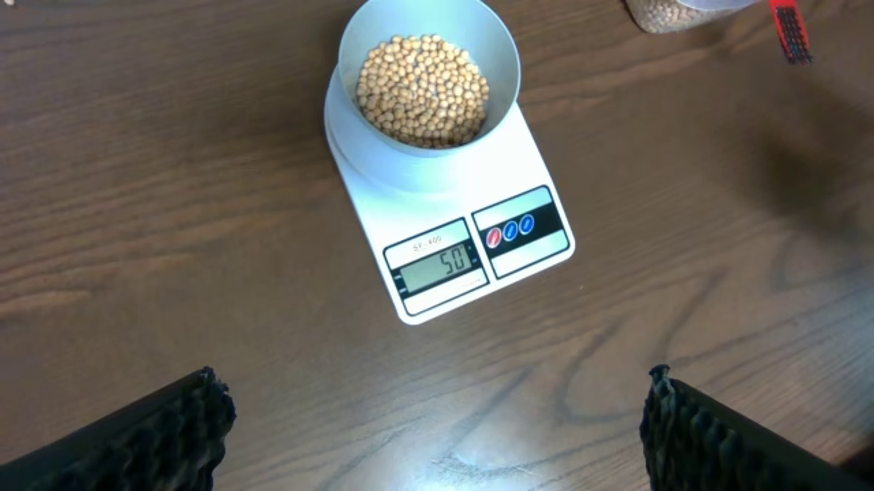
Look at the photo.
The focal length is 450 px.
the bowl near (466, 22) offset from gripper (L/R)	right by 1.7 cm
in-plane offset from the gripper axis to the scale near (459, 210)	right by 1.4 cm; down by 5.3 cm
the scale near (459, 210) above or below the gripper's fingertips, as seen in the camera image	above
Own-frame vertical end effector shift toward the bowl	up
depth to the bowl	31.0 cm
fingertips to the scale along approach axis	24.6 cm
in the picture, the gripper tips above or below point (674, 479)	above
